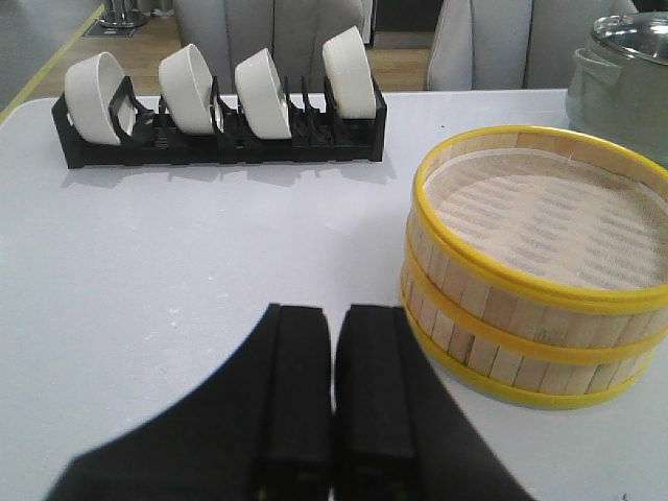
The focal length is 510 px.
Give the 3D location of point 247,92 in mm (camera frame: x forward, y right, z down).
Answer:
(623, -106, -164)

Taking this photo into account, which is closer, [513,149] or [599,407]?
[599,407]

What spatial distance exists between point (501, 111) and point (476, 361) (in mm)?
554

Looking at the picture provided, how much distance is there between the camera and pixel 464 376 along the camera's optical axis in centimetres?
40.9

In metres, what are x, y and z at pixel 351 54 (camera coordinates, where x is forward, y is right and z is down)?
(0.628, 0.020, -0.211)

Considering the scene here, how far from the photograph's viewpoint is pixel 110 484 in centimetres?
6.1

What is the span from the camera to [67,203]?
0.588 meters

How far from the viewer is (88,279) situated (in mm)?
490

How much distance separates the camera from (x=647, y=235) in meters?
0.414

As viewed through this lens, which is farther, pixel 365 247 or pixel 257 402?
pixel 365 247

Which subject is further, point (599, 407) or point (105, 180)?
point (105, 180)

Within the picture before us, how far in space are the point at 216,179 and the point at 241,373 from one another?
22.70 inches

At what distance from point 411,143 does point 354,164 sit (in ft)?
0.347

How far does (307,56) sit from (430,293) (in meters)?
1.154

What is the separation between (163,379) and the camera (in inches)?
15.85

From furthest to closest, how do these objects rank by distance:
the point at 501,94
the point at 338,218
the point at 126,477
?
the point at 501,94 → the point at 338,218 → the point at 126,477

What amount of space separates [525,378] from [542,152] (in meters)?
0.218

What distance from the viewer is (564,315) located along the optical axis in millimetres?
332

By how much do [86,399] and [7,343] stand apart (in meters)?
0.097

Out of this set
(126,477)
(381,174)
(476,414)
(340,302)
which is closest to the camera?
(126,477)

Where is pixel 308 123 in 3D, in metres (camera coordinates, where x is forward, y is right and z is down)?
(0.712, -0.037, -0.144)

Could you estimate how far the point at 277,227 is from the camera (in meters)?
0.568

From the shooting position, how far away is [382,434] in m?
0.075
